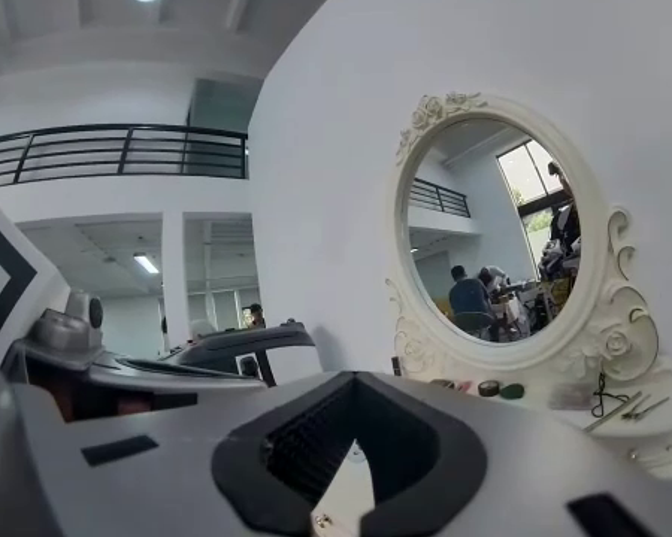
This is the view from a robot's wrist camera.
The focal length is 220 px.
point <200, 223> compared to point <154, 313>, nearer	Point <200, 223>
point <214, 164> compared to point <439, 354>, nearer	Point <439, 354>
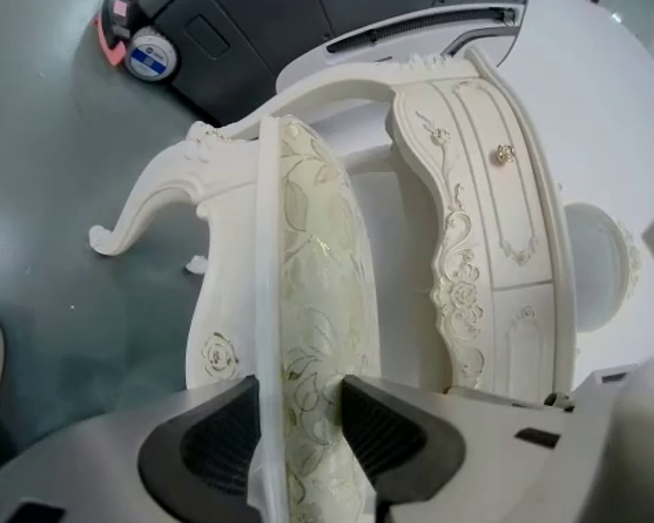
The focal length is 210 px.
point <121, 179> compared to point <415, 314>, nearer	Point <121, 179>
point <450, 241> compared to point <404, 278>, nearer	Point <450, 241>
